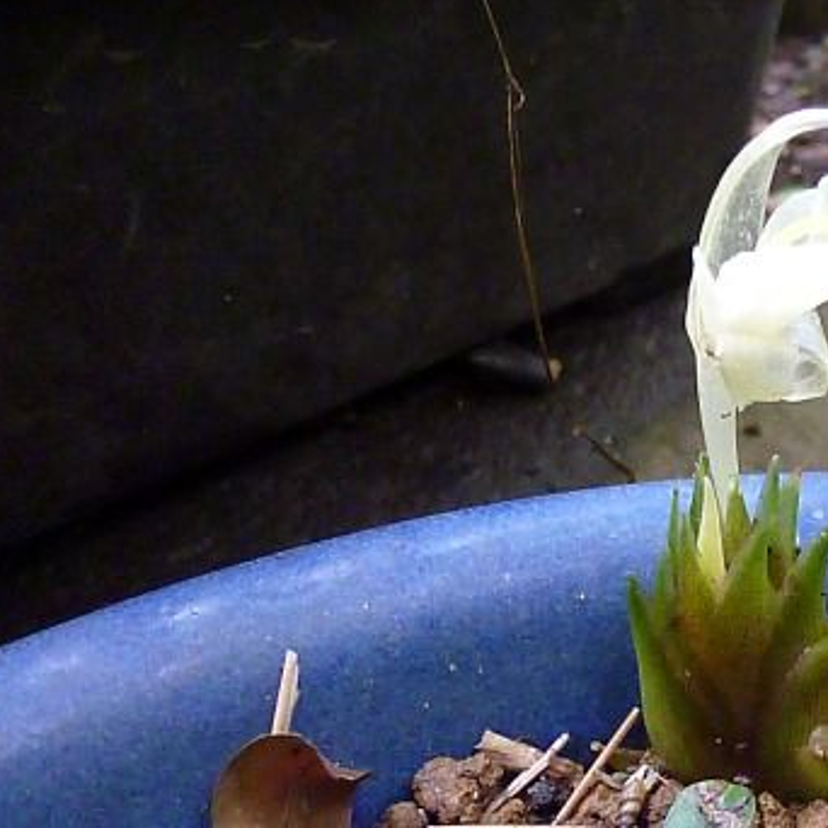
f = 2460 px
Query: How far does the camera sit from the white flower? Answer in millimetres.
Result: 386 mm
Query: How far does the camera sit from the curved white petal at pixel <826, 250>? Answer in millimetres.
Result: 388 mm
Query: How far does the camera sit from the green plant shoot? Answer in millimetres.
Result: 407 mm
